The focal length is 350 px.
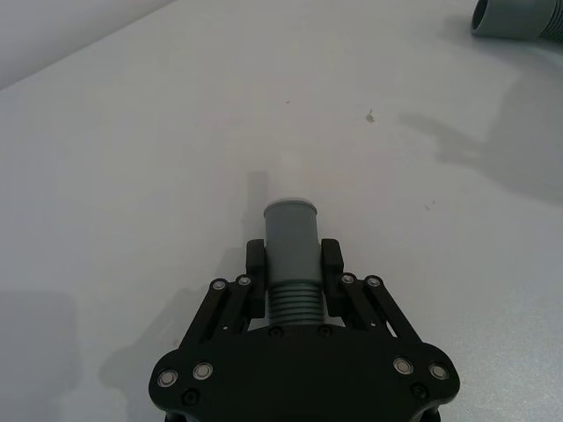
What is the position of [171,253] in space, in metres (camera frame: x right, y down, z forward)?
(-0.051, 0.019, 0.162)

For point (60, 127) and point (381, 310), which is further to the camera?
point (60, 127)

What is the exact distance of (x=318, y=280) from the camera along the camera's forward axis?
0.485 ft

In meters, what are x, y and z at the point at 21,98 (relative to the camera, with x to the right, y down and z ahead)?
(-0.147, -0.065, 0.194)

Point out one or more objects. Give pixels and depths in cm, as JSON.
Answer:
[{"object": "smooth cuff", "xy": [291, 231], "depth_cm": 15.8}]

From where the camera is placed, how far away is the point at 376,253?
0.17 m

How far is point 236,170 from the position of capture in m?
0.19

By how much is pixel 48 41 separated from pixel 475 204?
277 mm

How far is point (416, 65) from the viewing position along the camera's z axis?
0.796 ft

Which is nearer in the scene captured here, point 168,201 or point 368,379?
point 368,379

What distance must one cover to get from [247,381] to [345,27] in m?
0.25

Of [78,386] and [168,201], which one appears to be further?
[168,201]

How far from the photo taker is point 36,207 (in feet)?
0.54

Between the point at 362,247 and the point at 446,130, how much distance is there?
0.10 metres

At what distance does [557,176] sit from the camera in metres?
0.20

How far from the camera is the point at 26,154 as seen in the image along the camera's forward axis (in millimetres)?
177

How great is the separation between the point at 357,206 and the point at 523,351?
10.0cm

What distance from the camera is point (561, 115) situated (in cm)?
22.3
